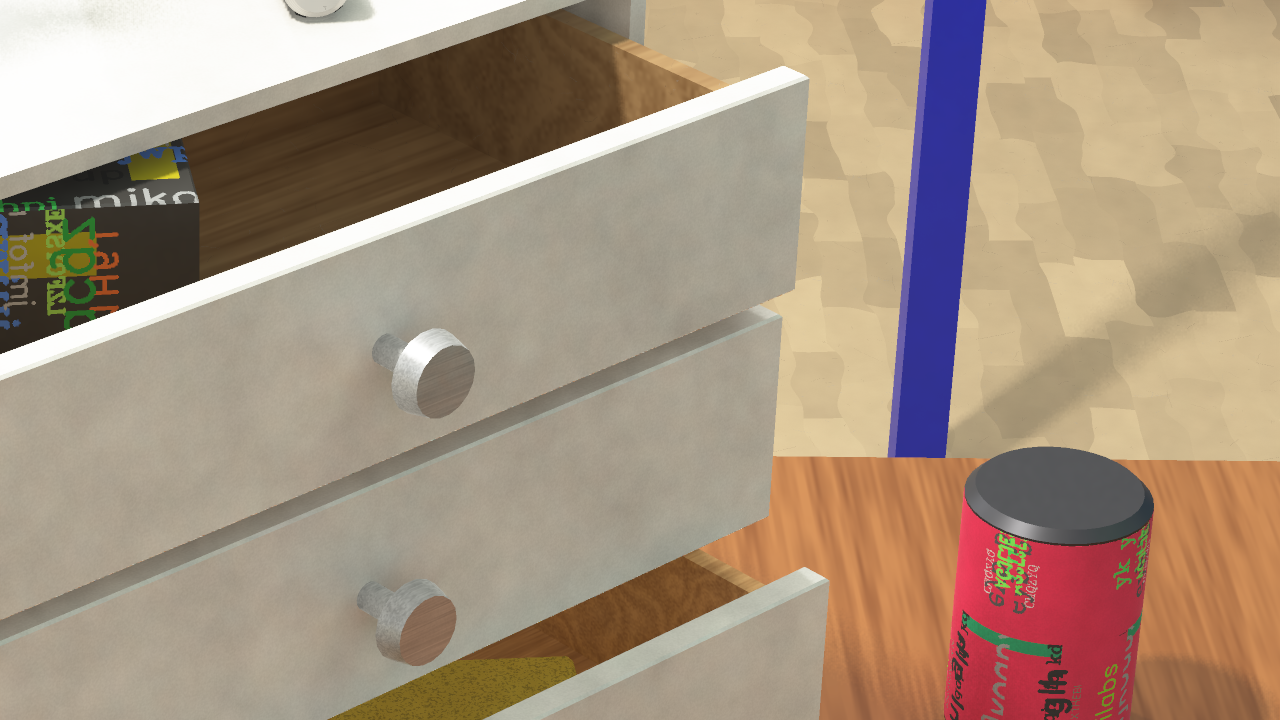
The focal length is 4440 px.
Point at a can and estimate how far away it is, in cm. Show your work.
Location: (1048, 588)
Edge pixels: (956, 579), (1143, 596)
Size in pixels = √((1143 - 956)² + (596 - 579)²) = 188 px
Actual size ≈ 7.3 cm
Distance from the camera = focal length × actual size / size in pixels = 4440 × 7.3 / 188 = 172.4 cm
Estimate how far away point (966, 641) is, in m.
1.740
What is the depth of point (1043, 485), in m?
1.729
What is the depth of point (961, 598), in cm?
173.9
